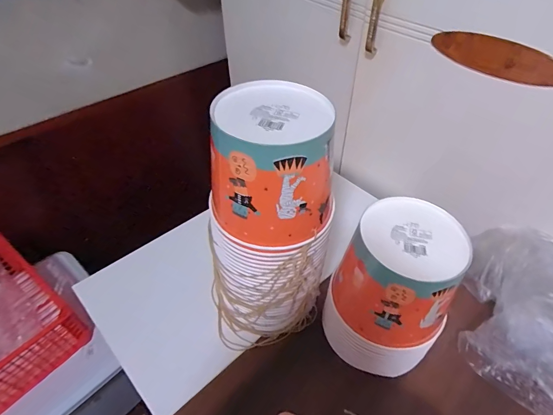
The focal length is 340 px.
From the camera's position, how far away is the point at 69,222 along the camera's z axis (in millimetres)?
1120

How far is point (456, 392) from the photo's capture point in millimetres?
478

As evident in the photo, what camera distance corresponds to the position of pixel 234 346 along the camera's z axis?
1.762 ft

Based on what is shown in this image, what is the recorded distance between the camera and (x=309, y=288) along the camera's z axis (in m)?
0.50

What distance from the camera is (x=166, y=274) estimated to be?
73.3 cm

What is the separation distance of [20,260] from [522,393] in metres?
1.14

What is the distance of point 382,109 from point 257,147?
59.9 cm

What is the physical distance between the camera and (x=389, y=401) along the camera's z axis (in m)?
0.48

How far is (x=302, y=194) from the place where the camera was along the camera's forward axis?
0.36 metres

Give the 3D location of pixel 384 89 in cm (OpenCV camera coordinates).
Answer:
(25.9, -28.0, 79.7)

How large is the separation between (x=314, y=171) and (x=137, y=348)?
24.03 inches

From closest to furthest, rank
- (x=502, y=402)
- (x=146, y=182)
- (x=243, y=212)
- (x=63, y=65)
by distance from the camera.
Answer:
(x=243, y=212) < (x=502, y=402) < (x=63, y=65) < (x=146, y=182)

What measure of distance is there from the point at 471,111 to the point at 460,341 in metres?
0.54

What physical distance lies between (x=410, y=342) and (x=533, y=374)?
0.21m

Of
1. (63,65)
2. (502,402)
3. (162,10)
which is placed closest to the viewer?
(502,402)

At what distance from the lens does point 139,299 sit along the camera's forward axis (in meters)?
0.72

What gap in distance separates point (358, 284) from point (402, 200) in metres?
0.13

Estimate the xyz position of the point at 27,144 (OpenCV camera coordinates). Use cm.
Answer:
(-60.4, -15.4, 87.2)

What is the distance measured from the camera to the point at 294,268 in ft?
1.42

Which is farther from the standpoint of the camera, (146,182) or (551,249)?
(146,182)

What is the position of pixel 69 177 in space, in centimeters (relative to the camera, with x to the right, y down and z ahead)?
(-59.4, -8.7, 102.5)

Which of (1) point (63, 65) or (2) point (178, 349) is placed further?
(1) point (63, 65)

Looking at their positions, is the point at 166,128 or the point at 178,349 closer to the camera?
the point at 178,349
